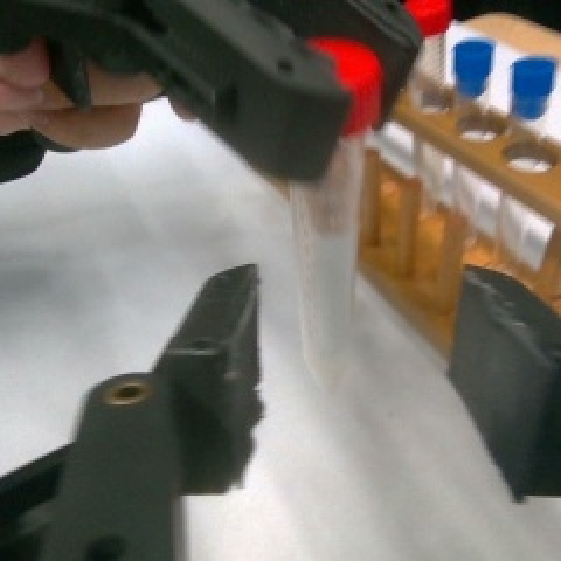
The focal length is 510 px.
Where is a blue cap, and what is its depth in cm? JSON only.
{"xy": [475, 50], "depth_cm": 20.4}
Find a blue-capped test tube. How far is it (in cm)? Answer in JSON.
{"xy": [534, 68], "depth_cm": 18.9}
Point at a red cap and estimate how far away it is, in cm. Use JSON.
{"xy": [358, 64], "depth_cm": 9.7}
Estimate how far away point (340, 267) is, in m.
0.126
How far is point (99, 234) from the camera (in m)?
0.334
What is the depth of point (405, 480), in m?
0.207
